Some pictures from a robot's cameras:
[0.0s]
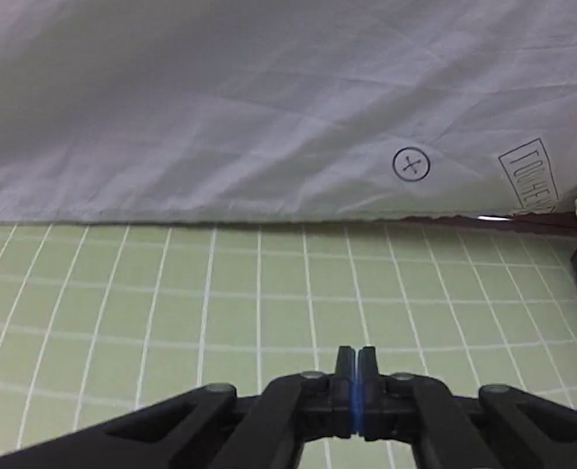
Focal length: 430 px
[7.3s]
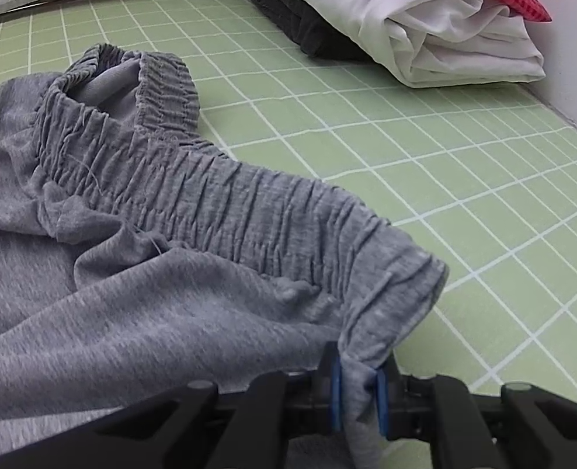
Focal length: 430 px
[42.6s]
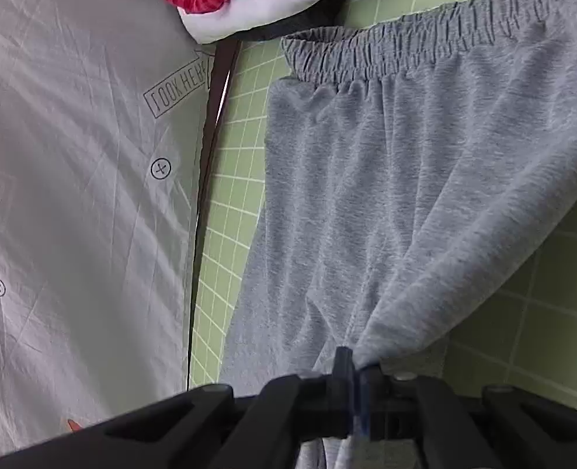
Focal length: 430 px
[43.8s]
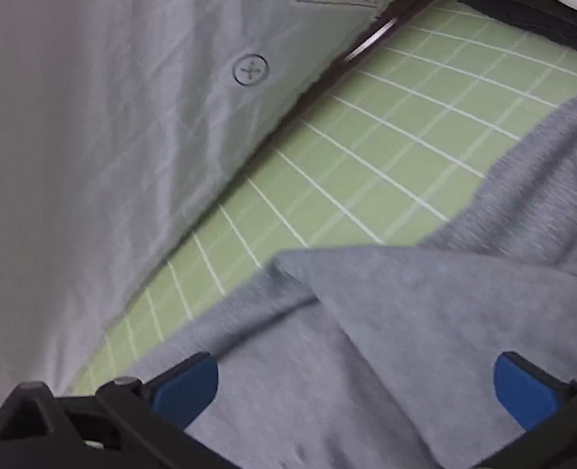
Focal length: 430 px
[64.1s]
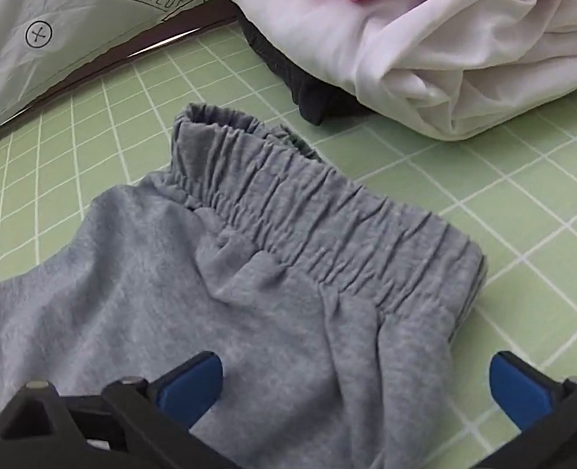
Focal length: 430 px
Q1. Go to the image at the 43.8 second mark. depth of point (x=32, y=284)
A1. 39.0cm, roughly.

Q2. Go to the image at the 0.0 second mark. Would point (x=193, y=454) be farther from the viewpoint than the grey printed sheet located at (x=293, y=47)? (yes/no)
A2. No

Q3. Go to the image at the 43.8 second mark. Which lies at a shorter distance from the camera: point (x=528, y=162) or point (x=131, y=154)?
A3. It looks like point (x=528, y=162) is nearer.

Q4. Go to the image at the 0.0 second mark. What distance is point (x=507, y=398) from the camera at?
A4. Roughly 7.6cm.

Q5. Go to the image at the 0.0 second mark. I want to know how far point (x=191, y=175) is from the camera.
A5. I'd estimate 32.2cm.

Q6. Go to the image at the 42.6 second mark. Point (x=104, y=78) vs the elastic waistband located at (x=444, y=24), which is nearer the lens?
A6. I'd say the elastic waistband located at (x=444, y=24).

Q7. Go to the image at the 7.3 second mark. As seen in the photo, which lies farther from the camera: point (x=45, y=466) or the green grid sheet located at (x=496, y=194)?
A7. The green grid sheet located at (x=496, y=194).

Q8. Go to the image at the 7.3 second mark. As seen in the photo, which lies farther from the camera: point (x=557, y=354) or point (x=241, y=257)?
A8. point (x=557, y=354)

